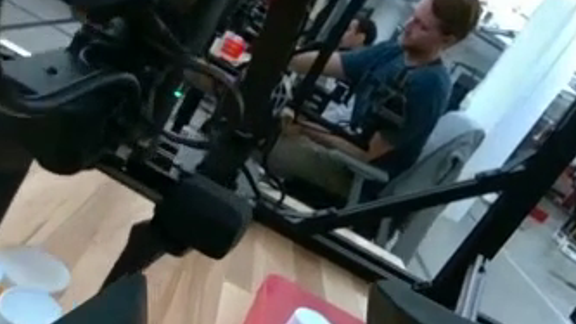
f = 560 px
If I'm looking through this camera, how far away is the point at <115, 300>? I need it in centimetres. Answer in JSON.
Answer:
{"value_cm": 8.8}
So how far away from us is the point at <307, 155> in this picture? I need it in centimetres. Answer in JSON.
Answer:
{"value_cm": 191.7}
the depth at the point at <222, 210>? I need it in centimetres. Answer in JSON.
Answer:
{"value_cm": 27.7}
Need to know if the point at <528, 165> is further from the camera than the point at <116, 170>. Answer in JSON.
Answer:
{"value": true}
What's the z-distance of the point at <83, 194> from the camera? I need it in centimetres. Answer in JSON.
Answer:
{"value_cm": 56.3}
